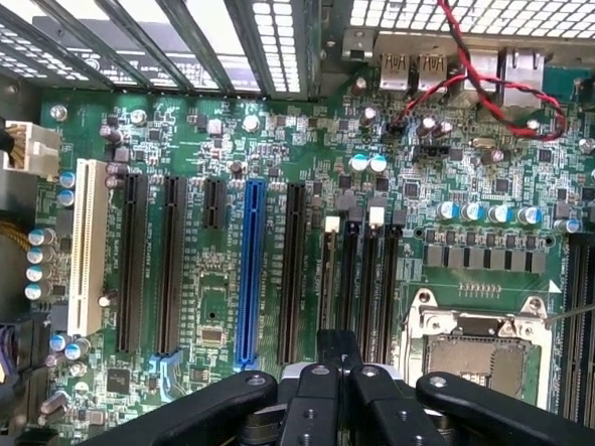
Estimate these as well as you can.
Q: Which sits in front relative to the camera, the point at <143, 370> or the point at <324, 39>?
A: Out of the point at <143, 370> and the point at <324, 39>, closest to the camera is the point at <324, 39>.
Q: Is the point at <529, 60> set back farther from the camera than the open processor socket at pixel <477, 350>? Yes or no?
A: no
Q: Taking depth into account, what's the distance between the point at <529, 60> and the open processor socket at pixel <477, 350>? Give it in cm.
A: The distance separating the point at <529, 60> and the open processor socket at pixel <477, 350> is roughly 13.8 centimeters.
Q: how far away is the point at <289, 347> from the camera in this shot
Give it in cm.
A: Seen from the camera, the point at <289, 347> lies at a depth of 19.7 centimeters.
